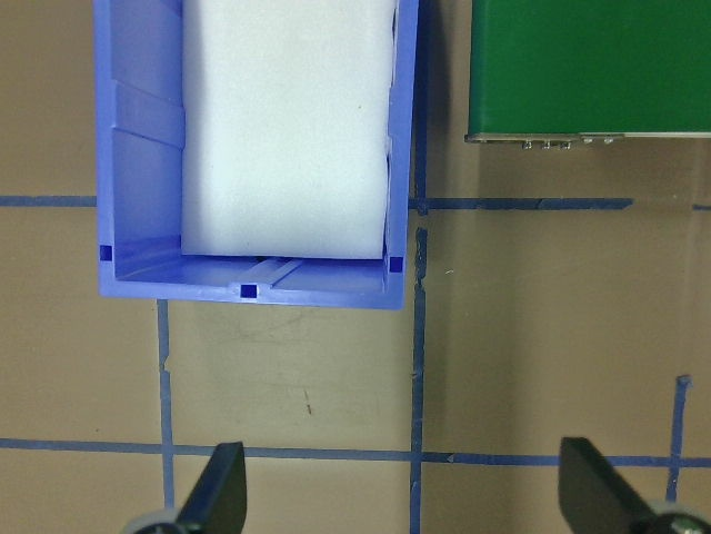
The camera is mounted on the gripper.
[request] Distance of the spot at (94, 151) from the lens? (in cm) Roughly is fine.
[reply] 46 cm
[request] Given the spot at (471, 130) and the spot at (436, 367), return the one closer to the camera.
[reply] the spot at (471, 130)
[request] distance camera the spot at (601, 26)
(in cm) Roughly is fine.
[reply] 35 cm
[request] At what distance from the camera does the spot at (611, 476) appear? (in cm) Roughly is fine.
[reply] 12 cm
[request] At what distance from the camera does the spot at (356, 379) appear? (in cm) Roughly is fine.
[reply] 48 cm
